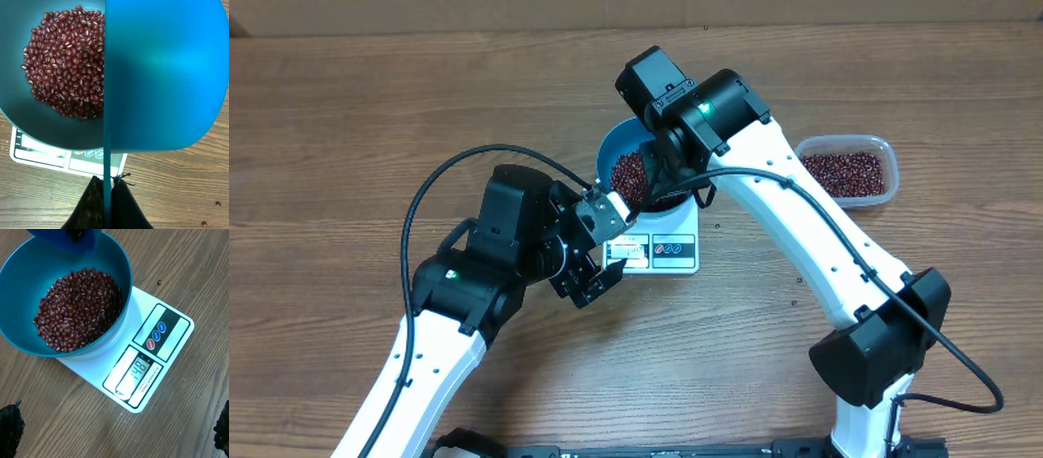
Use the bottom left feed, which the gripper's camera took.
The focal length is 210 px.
Input: need to line the fingers up with the bowl seen at (14, 299), which way, left or right?
(A) right
(B) left
Output: (B)
Input: Is the beans seen at (78, 309) left or right of the gripper, and by how much?
(A) left by 59 mm
(B) right by 59 mm
Output: (A)
Input: How far does the hand need to go straight ahead to be even with the bowl seen at (14, 299)?
(A) 433 mm
(B) 291 mm
(C) 195 mm
Output: (C)
Input: How much more must the gripper move forward for its fingers to be level with the beans seen at (78, 309)?
(A) 85 mm
(B) 57 mm
(C) 190 mm
(D) 127 mm
Output: (C)
